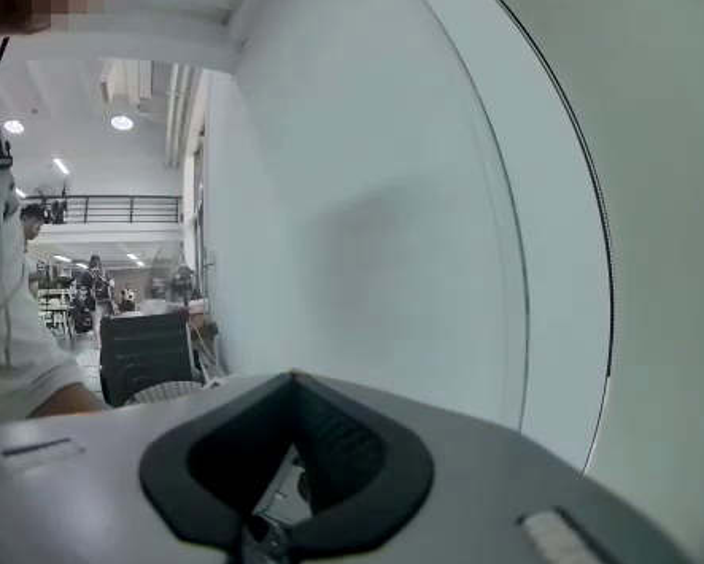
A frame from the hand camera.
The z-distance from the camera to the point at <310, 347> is 25.9 inches.
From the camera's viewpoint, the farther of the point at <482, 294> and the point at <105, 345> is the point at <105, 345>.
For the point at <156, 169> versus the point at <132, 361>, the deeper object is the point at <156, 169>.
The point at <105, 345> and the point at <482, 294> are 57.9 inches apart.
